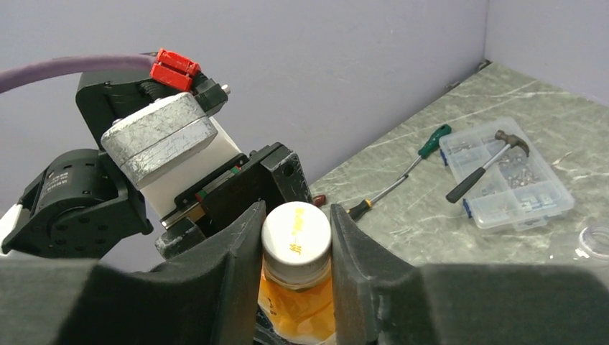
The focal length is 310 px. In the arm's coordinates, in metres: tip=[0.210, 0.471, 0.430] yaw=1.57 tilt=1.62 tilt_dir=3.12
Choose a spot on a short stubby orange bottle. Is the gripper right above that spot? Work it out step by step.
Short stubby orange bottle: at (294, 295)
Spot straight below the gripper: below the image
Error right in the image ≈ -0.004 m
Error up in the image ≈ -0.037 m (measured parallel to the ground, though from here the point appears above the landing spot)
Image right, in the arm's axes = (cos(yaw), sin(yaw)) = (cos(1.57), sin(1.57)) = (0.001, 1.000)
Image up, in the arm's axes = (-sin(yaw), cos(yaw)) = (-1.000, 0.001)
Move = error right * image right + error up * image up = -0.004 * (0.001, 1.000) + (-0.037) * (-1.000, 0.001) = (0.037, -0.004) m
Target = tip + move = (0.210, 0.471) + (0.037, -0.004) = (0.247, 0.467) m
Length of the move = sqrt(0.037^2 + (-0.004)^2) = 0.037 m
Lined up (within 0.02 m)? 0.037 >= 0.02, so no
